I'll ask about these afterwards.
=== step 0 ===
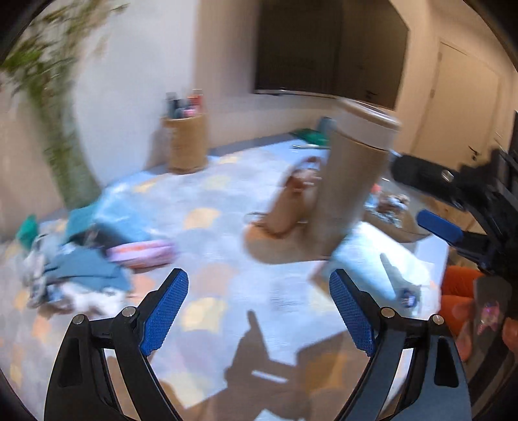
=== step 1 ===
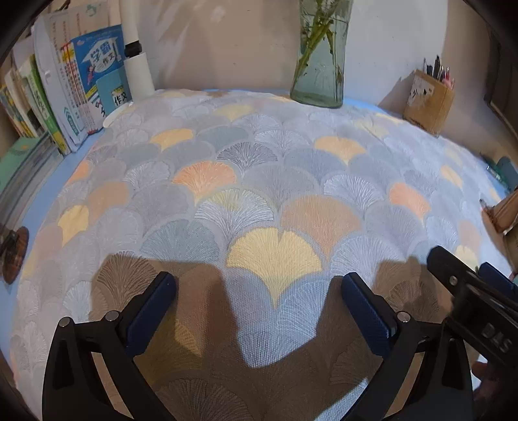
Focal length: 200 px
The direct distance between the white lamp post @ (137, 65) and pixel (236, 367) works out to four hundred thirty-eight millimetres.
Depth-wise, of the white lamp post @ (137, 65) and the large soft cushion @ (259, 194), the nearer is the large soft cushion.
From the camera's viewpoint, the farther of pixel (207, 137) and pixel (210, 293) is pixel (207, 137).
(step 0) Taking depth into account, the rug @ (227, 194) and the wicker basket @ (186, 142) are one hundred twenty-nine millimetres apart.
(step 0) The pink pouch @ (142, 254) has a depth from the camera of two hundred three millimetres.
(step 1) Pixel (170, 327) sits ninety-three millimetres from the camera.
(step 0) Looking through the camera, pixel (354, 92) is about five hundred twenty-one millimetres away.
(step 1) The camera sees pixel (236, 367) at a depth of eighty-one millimetres.
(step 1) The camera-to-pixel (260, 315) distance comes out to ninety-nine millimetres.
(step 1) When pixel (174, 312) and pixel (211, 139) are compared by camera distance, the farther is pixel (211, 139).
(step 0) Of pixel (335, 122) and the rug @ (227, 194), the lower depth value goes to pixel (335, 122).
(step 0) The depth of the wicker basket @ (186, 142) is three hundred forty-one millimetres.
